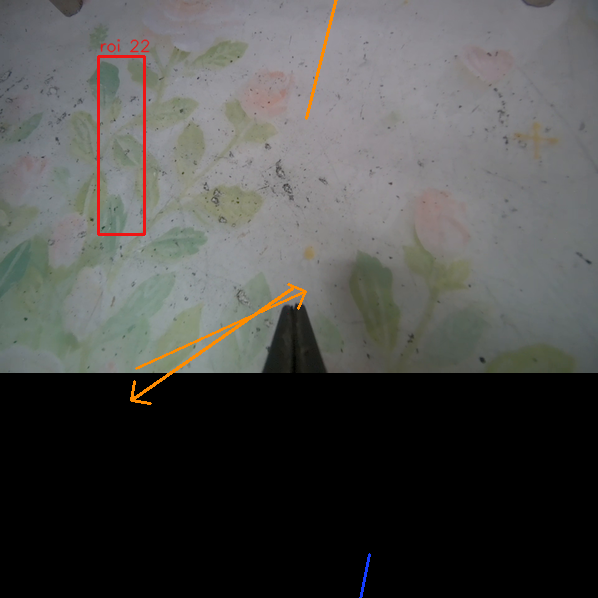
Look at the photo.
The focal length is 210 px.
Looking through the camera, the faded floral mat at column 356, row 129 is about 16.1 cm away.
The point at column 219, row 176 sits 16.3 cm from the camera.
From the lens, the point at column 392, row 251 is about 13.6 cm away.
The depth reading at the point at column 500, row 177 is 14.1 cm.
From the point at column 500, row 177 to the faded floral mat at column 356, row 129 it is 10.1 cm.
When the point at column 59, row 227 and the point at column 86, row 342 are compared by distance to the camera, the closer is the point at column 86, row 342.
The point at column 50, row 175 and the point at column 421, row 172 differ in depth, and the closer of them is the point at column 421, row 172.
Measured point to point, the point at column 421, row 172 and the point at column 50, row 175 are 30.2 cm apart.
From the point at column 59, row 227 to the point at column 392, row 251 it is 25.3 cm.
